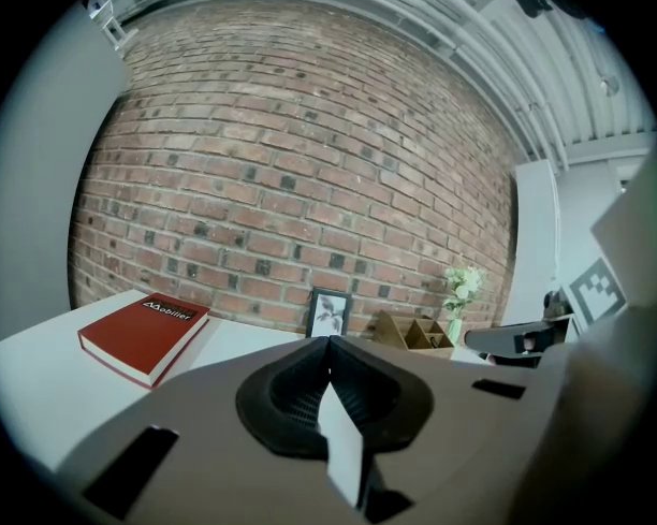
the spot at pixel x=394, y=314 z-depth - 49 cm
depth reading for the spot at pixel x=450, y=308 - 49 cm
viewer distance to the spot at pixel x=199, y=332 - 29 cm
